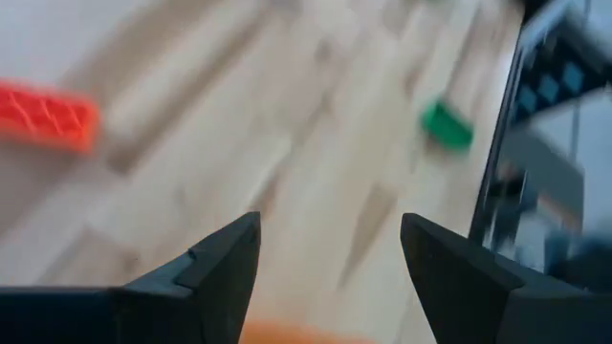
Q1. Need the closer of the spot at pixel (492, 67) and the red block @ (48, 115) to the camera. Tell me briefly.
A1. The red block @ (48, 115) sits closer.

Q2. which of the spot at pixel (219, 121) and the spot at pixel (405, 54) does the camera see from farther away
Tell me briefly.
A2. It would be the spot at pixel (405, 54).

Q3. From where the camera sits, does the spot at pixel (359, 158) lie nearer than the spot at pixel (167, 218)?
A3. No

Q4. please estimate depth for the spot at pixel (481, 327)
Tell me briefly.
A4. The camera is 67 mm from the spot at pixel (481, 327).

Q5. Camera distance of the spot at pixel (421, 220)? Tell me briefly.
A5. The camera is 98 mm from the spot at pixel (421, 220).

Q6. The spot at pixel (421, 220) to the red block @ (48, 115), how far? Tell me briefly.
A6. Around 235 mm, point to point.

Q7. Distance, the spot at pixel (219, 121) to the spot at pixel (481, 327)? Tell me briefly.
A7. roughly 244 mm

